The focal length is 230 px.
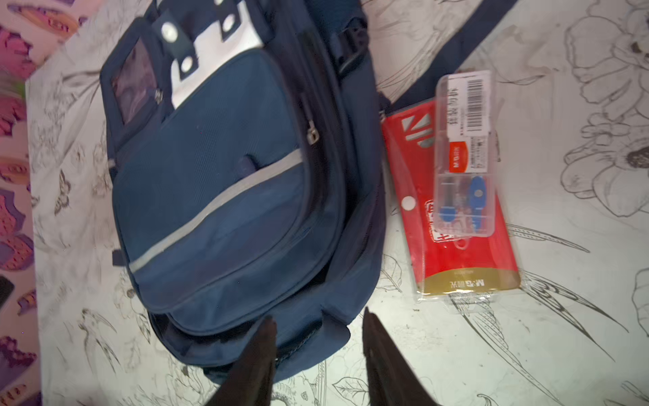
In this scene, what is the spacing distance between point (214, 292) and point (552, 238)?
28.0cm

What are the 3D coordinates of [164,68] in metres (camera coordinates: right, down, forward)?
(-0.173, -0.137, 0.256)

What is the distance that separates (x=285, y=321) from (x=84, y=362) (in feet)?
1.647

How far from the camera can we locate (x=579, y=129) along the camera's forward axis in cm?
17.9

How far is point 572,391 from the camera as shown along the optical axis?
17.4 cm

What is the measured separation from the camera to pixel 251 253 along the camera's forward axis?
6.68 inches

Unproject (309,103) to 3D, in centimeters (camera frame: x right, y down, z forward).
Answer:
(-0.7, -6.8, 17.5)

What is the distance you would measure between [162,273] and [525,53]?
373 millimetres

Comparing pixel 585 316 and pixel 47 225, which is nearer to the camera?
pixel 585 316

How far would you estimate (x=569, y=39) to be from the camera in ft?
0.602

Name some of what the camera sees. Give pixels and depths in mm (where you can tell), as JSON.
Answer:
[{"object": "red pouch", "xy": [439, 261], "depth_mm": 203}, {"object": "clear supply box", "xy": [462, 154]}]

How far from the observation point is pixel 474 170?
0.182 m

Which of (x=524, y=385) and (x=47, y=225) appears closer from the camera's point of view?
(x=524, y=385)

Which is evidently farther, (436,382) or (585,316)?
(436,382)

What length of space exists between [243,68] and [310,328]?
8.28 inches

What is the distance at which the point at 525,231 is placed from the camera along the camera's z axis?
0.188 metres

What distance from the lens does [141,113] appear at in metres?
0.276

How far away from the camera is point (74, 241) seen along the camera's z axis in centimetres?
44.6
